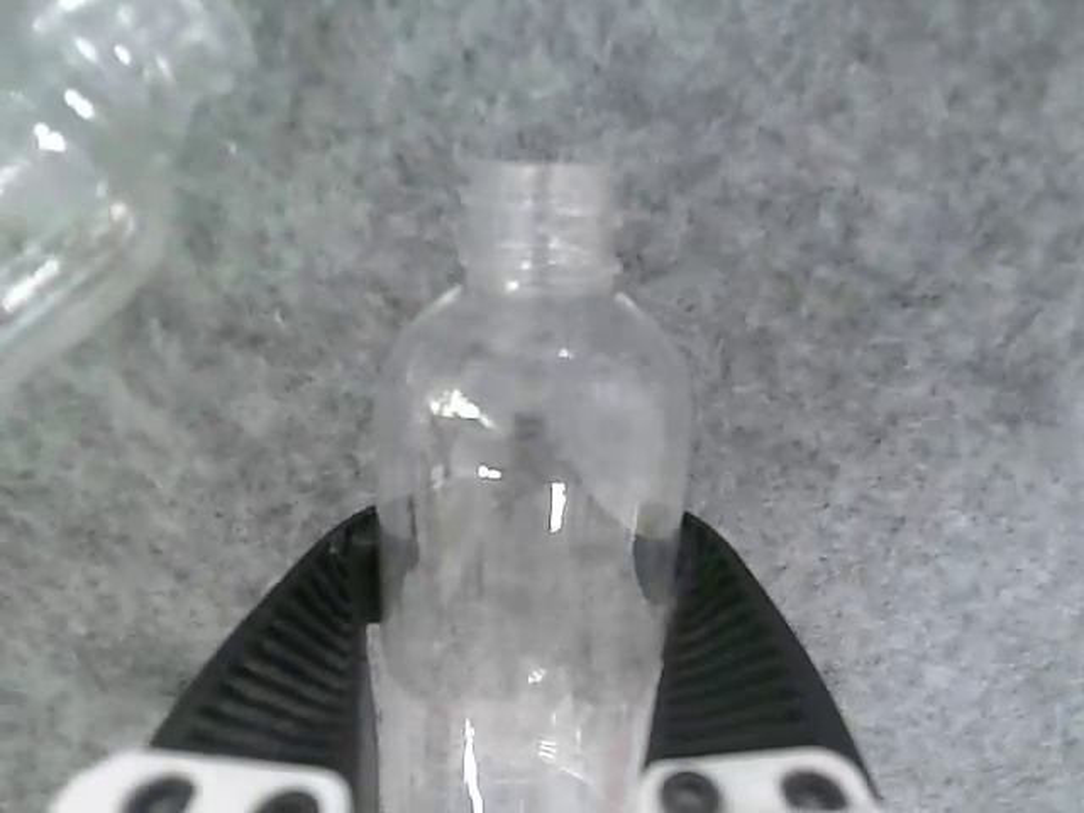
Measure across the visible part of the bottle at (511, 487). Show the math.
Real size ~ 4.8 cm
Edges: (378, 487), (685, 487)
Size in the image = 685 - 378 = 307 px
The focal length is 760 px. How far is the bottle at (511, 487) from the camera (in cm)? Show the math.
Depth = focal length * real size / size in the image = 760 * 4.8 / 307 = 11.9 cm
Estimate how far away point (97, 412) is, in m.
0.12
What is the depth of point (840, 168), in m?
0.11
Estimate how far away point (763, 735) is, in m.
0.08
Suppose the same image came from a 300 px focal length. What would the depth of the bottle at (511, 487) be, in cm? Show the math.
Depth = focal length * real size / size in the image = 300 * 4.8 / 307 = 4.7 cm
